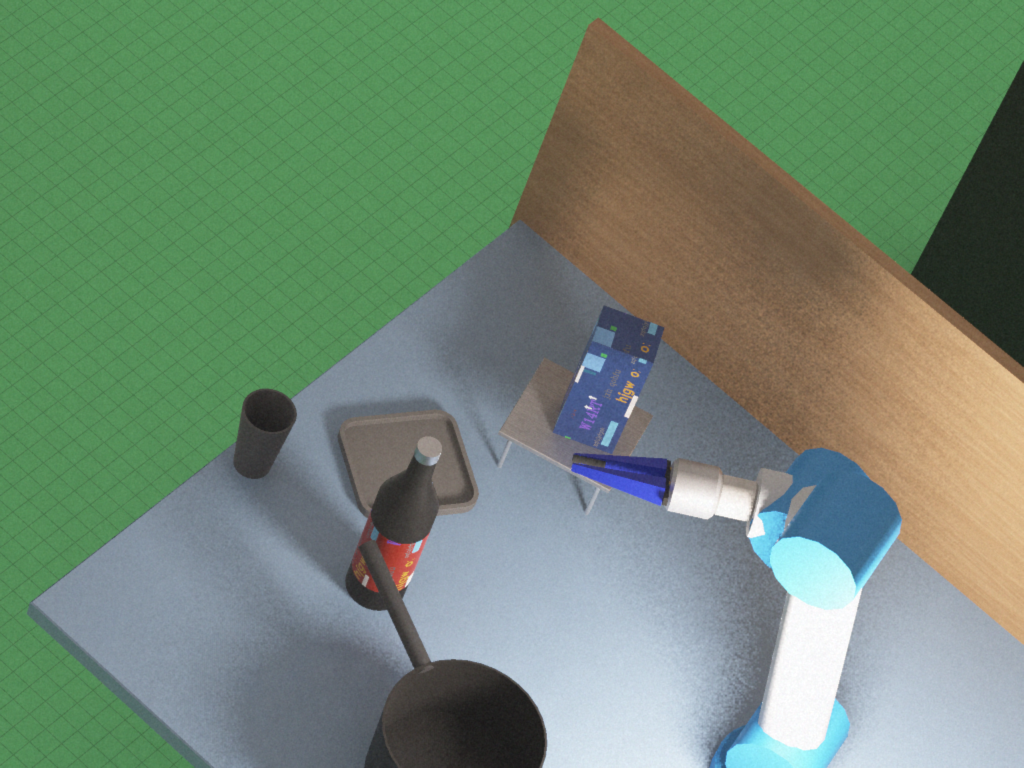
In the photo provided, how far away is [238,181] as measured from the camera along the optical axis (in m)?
6.349

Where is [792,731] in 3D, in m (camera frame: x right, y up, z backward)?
(0.332, -0.411, -4.828)

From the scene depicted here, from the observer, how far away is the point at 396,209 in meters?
6.393

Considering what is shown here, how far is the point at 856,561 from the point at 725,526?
65.9 centimetres

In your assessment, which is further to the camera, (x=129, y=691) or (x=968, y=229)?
(x=968, y=229)

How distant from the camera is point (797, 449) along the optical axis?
530.4 centimetres

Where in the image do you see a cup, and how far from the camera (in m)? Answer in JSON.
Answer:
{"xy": [262, 431], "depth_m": 4.981}

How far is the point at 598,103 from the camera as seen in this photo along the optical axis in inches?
204.48

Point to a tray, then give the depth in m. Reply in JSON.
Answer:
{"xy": [393, 449], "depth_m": 5.152}

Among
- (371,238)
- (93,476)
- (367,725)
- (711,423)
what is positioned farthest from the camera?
(371,238)

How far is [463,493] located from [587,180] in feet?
1.504

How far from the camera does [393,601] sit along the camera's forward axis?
4.862 m

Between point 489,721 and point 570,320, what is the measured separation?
65.4cm

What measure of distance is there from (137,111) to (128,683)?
1.717 m

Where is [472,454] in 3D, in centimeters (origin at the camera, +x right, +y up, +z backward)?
(-5.0, -9.0, -518.1)

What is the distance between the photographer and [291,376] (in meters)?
6.153

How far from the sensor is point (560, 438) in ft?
16.817

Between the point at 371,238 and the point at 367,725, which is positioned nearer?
the point at 367,725

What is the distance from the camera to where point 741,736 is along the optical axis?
488.2 cm
